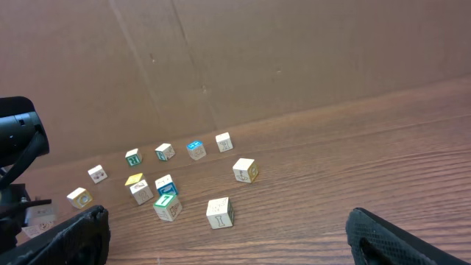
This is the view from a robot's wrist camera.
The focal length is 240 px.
TCP lateral offset to the white block at column 219, row 212:
Left 2.0 centimetres
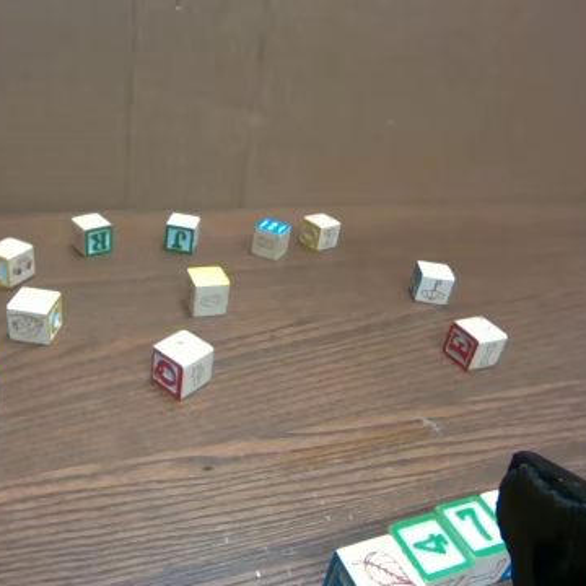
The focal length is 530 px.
TCP lateral offset to the small cube at column 184, row 355:
Left 2.1 centimetres
